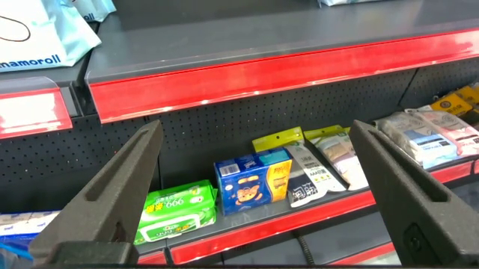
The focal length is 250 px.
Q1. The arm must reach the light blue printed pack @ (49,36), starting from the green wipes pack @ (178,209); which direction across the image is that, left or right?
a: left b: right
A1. a

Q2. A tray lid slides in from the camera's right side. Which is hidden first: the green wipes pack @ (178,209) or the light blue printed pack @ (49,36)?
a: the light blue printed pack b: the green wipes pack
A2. b

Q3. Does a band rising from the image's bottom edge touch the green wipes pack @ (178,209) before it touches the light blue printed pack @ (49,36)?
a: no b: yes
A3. b

